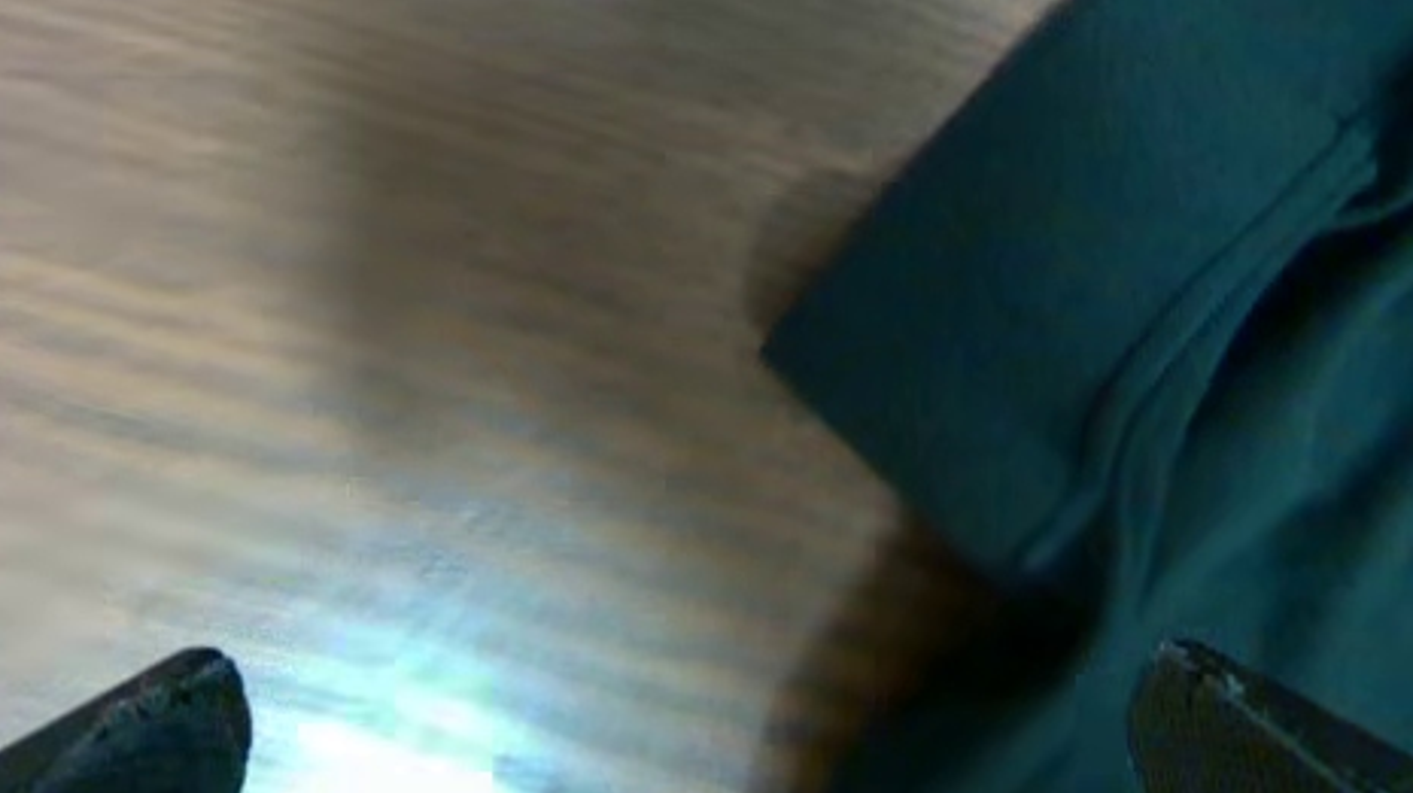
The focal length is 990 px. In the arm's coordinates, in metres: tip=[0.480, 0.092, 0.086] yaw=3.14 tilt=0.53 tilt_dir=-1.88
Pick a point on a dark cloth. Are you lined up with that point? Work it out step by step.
Dark cloth: pixel (1223, 329)
Spot straight below the gripper: (598, 545)
Gap right in the image: about 0.124 m
Gap up in the image: about 0.043 m
Image right, in the arm's axes = (cos(yaw), sin(yaw)) = (cos(3.14), sin(3.14)) = (-1.000, 0.002)
Image up, in the arm's axes = (-sin(yaw), cos(yaw)) = (-0.002, -1.000)
Move = gap right * image right + gap up * image up = 0.124 * (-1.000, 0.002) + 0.043 * (-0.002, -1.000) = (-0.124, -0.043) m
Target = tip + move = (0.480, 0.092) + (-0.124, -0.043) = (0.356, 0.049) m
Length of the move = sqrt((-0.124)^2 + (-0.043)^2) = 0.131 m
Lined up (within 0.02 m)? 0.131 >= 0.02, so no
